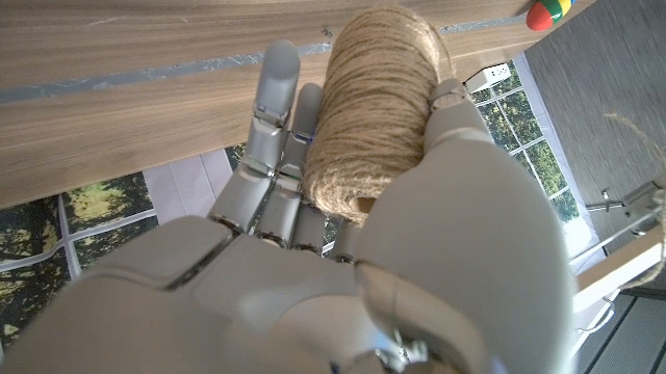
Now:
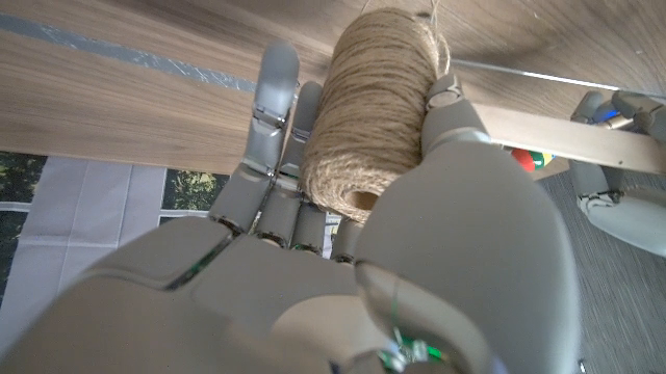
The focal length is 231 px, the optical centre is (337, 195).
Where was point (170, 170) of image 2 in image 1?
[227, 148]
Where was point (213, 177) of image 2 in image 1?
hidden
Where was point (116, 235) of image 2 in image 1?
hidden
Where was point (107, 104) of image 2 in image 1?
[184, 112]
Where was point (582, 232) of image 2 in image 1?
[608, 64]
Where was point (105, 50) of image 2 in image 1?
[184, 70]
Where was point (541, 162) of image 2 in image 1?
[560, 14]
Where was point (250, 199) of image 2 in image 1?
moved
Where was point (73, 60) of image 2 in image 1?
[162, 88]
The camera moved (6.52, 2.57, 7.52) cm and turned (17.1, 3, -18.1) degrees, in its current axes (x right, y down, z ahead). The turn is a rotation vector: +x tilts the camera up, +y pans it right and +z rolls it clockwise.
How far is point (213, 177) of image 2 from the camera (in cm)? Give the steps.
Same point in image 1: hidden, so can't triangulate
Depth by eye ≈ 47.7 cm
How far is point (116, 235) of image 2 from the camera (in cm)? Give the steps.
Same point in image 1: hidden, so can't triangulate
Depth by eye ≈ 37.8 cm
